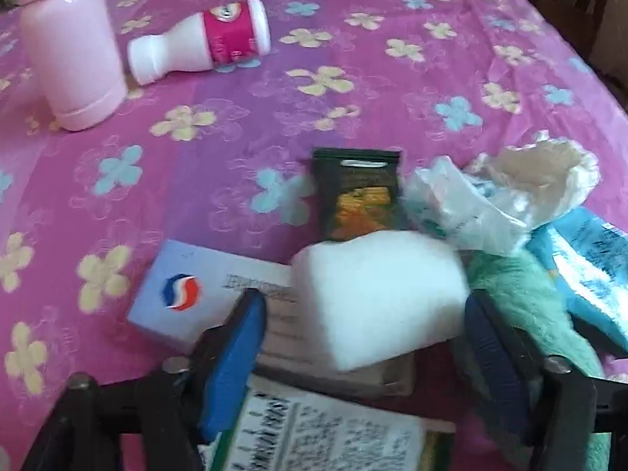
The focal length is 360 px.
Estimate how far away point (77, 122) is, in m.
0.193
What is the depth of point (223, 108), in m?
0.228
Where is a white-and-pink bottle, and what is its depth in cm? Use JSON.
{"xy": [233, 32], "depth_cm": 22.3}
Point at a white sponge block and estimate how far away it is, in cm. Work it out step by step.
Location: (380, 295)
Opposite edges: (365, 236), (400, 355)
Size in pixels = sqrt((400 - 365)^2 + (355 - 236)^2) = 124 px
Real size: about 4.1 cm
Distance = focal length * real size / size in pixels = 360 * 4.1 / 124 = 11.9 cm
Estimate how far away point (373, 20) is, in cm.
33.2
